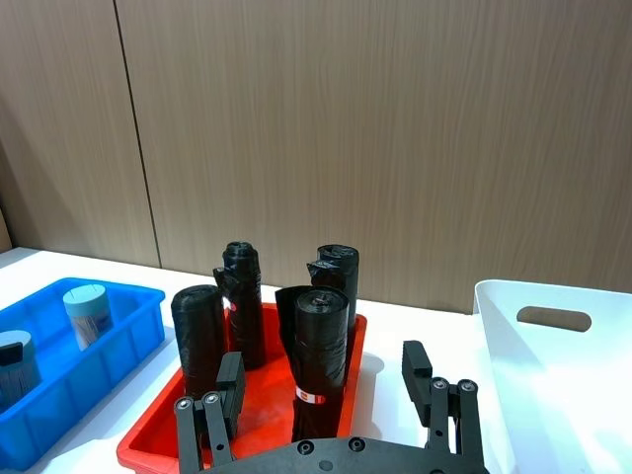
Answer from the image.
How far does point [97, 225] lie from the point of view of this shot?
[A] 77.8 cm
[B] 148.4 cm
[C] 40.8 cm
[A] 77.8 cm
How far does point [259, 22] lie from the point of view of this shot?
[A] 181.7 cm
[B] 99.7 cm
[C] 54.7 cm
[C] 54.7 cm
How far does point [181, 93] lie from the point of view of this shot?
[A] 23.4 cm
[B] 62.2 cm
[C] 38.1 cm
[B] 62.2 cm
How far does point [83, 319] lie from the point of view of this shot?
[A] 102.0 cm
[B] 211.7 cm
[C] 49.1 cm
[C] 49.1 cm
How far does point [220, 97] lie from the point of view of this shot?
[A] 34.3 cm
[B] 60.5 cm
[B] 60.5 cm
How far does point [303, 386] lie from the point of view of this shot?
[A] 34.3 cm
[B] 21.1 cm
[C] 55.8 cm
[A] 34.3 cm
